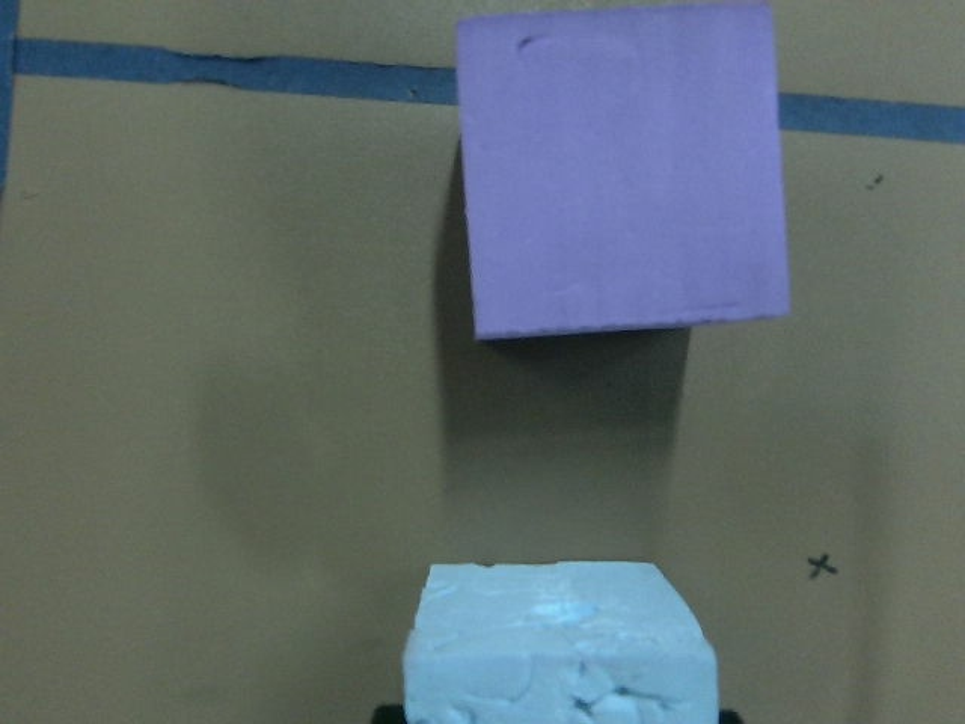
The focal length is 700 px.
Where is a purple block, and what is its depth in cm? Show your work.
Pixel: (621, 142)
Endpoints: (464, 179), (780, 157)
Span in the image = √((780 − 464)² + (179 − 157)²) = 317 px
Actual span ≈ 6.0 cm
Depth = focal length × actual span / span in the image = 700 × 6.0 / 317 = 13.2 cm
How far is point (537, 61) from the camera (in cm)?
13.1
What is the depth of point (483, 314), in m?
0.133
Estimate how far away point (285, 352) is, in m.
0.190
